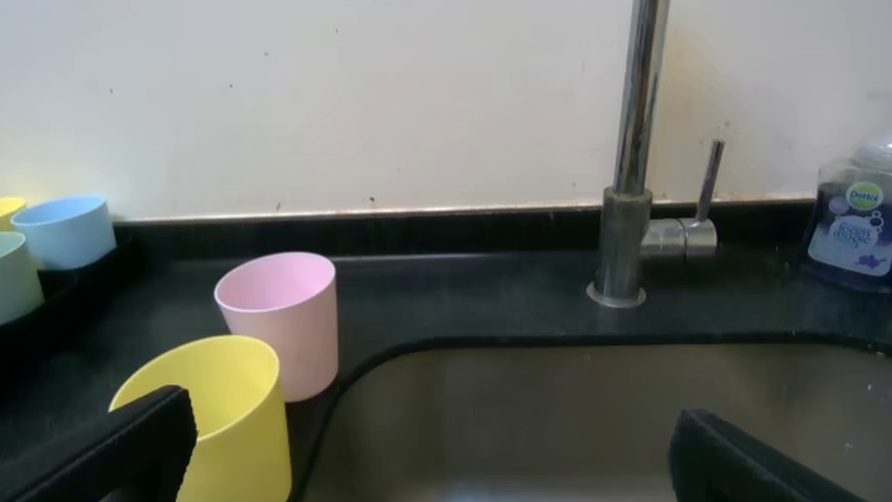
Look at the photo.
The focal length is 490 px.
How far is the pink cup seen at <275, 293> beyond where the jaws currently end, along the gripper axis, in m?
0.208

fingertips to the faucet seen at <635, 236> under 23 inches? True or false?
true

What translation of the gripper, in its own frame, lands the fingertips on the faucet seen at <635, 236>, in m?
0.156 right, 0.101 down, 0.278 forward

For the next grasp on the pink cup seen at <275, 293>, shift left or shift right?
left

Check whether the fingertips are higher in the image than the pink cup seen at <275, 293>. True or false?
false

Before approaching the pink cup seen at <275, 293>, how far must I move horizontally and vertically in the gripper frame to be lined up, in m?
0.112 left, 0.112 down

